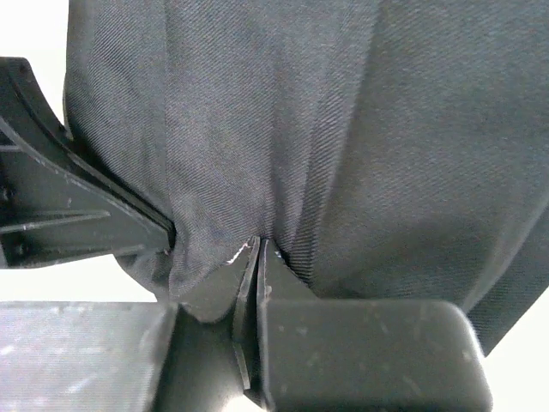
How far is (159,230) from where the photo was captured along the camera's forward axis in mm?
192

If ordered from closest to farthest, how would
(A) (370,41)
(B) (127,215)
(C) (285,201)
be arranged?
(A) (370,41) < (C) (285,201) < (B) (127,215)

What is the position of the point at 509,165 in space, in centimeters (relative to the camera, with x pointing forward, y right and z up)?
(10.8, 7.6, 1.5)

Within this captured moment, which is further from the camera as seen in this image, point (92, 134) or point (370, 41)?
point (92, 134)

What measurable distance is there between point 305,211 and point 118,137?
126 mm

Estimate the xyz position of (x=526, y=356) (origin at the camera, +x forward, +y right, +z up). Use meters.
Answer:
(0.125, 0.095, -0.055)

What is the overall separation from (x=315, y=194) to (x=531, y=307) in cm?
9.0

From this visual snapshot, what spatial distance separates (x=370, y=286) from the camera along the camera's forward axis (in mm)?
136

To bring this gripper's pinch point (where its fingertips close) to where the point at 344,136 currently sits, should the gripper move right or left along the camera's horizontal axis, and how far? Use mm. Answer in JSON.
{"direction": "right", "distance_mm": 30}

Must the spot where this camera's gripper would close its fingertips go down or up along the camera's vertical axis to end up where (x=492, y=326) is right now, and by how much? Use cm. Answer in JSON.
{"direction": "down", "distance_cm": 2.8}

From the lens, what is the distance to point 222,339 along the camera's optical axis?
2.43 inches

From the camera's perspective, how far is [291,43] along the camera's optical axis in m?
0.122

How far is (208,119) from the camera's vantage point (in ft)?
0.503

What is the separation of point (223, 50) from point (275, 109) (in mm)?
34

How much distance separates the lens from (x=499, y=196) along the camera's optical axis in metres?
0.112

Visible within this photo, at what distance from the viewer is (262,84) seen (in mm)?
135

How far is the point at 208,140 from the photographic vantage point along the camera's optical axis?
0.516ft

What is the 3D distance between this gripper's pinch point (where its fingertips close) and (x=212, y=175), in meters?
0.043

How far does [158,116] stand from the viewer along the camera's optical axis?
0.571 ft

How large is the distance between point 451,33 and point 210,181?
113 millimetres

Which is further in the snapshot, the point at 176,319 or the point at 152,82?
the point at 152,82

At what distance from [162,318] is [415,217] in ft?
0.338

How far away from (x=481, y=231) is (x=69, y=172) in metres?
0.191

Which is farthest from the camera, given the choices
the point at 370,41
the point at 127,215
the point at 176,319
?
the point at 127,215

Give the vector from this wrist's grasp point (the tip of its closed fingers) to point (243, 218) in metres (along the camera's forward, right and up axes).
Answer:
(0.008, -0.008, 0.013)

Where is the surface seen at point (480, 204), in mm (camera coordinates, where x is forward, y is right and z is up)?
(114, 70, 2)

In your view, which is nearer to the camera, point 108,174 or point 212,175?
point 212,175
